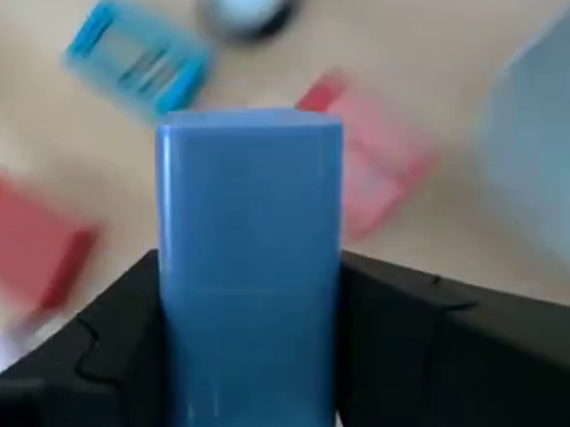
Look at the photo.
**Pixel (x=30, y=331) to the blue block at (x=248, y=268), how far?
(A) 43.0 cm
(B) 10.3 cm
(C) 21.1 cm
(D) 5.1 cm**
(C) 21.1 cm

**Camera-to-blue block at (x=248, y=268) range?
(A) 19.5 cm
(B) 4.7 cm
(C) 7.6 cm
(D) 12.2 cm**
(C) 7.6 cm

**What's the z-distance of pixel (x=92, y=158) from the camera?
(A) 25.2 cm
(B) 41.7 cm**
(A) 25.2 cm

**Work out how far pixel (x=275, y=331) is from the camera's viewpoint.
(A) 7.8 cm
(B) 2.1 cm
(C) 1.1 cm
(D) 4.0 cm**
(A) 7.8 cm

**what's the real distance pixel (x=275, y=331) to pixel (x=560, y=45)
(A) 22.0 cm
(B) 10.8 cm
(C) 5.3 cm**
(A) 22.0 cm

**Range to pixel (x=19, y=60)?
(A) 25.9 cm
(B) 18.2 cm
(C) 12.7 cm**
(A) 25.9 cm

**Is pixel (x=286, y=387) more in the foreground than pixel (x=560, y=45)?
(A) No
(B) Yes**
(B) Yes

